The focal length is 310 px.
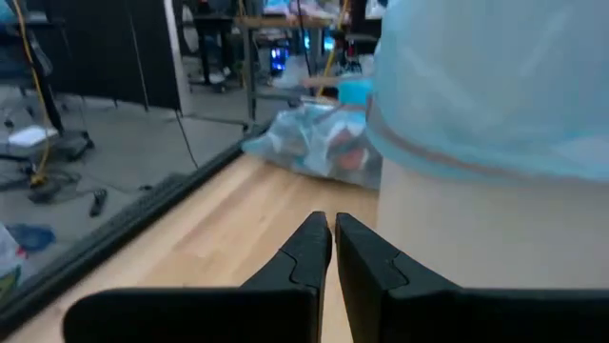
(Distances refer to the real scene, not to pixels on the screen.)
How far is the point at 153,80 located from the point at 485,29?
3.706 m

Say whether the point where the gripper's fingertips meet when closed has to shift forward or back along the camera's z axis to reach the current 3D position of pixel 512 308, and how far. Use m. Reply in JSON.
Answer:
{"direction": "back", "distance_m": 0.074}

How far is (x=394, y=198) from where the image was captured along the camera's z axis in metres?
0.262

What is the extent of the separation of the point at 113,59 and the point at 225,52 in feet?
4.077

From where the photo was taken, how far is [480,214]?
0.229 m

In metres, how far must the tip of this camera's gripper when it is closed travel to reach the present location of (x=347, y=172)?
0.356

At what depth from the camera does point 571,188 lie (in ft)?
0.659

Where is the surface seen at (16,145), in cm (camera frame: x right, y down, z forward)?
(-240.5, -24.2, 252.9)

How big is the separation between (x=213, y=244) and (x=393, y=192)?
8.83 inches

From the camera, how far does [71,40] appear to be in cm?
311.1

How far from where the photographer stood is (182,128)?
3.053 metres

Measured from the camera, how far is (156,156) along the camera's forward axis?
254.0 cm

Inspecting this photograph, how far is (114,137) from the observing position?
2.883m

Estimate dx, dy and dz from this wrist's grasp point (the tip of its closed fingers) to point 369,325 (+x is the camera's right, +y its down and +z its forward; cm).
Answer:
(0.4, 1.6, -3.8)

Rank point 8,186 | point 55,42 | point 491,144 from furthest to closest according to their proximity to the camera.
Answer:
point 55,42, point 8,186, point 491,144

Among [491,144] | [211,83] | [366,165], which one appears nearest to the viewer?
[491,144]

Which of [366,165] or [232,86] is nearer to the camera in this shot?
[366,165]

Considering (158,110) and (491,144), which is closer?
(491,144)

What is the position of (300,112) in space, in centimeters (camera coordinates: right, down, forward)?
(-1.2, -10.8, 54.3)

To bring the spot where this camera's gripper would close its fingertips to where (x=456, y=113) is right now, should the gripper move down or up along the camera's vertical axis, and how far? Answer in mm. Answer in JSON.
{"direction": "up", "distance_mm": 58}

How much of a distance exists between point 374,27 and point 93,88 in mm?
3456

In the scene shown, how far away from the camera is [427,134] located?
0.209 m

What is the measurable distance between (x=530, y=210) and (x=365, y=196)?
0.843 feet

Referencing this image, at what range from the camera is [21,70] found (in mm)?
2664

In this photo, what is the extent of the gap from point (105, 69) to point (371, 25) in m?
3.281

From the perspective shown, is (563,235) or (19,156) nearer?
(563,235)

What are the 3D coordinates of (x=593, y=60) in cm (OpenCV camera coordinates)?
(16.4, -6.5, 17.5)
